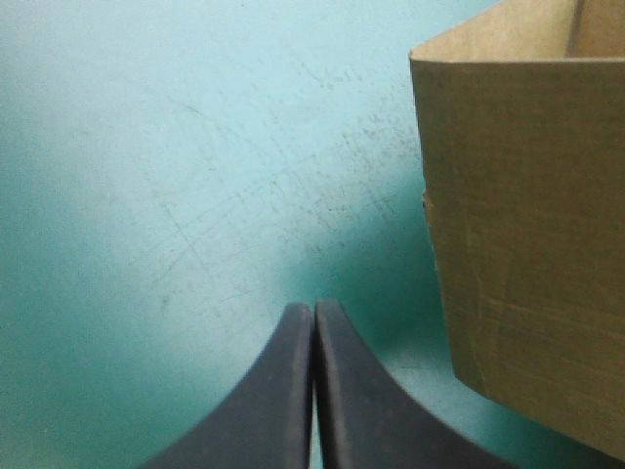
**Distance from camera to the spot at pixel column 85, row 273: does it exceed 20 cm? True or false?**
true

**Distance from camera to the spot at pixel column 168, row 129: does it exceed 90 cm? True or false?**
false

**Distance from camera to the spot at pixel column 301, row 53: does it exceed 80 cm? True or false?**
false

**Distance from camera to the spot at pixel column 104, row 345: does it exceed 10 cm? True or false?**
true

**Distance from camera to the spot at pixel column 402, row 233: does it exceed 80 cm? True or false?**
false

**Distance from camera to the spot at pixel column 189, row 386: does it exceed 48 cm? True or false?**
false

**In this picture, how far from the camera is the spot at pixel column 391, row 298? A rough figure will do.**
35 cm

